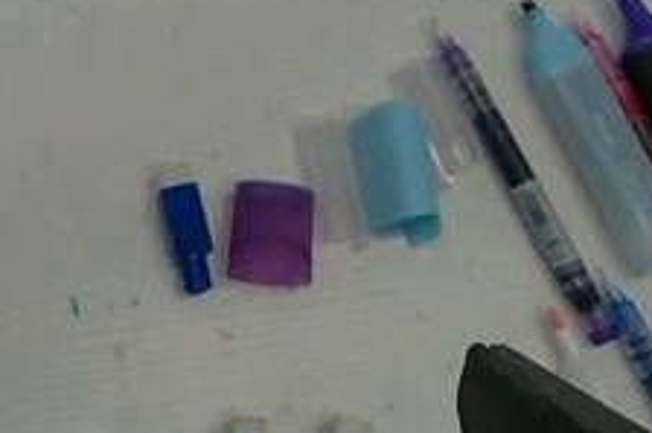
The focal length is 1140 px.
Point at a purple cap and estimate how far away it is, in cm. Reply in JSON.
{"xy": [272, 222], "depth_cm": 35.2}
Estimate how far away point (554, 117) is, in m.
0.387
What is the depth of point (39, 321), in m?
0.344
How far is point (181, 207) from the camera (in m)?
0.351
